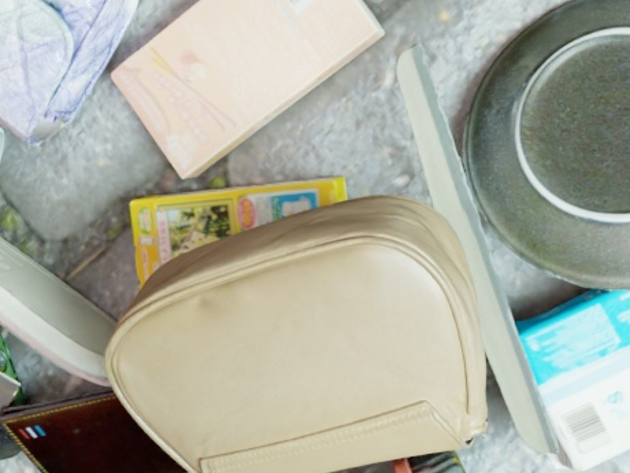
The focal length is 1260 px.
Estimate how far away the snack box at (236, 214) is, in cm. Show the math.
Edges: (135, 266), (344, 178)
Real size: about 14.5 cm
Size in pixels = sqrt((344 - 135)^2 + (266 - 178)^2) = 227 px
Depth = focal length * real size / size in pixels = 1260 * 14.5 / 227 = 80.5 cm
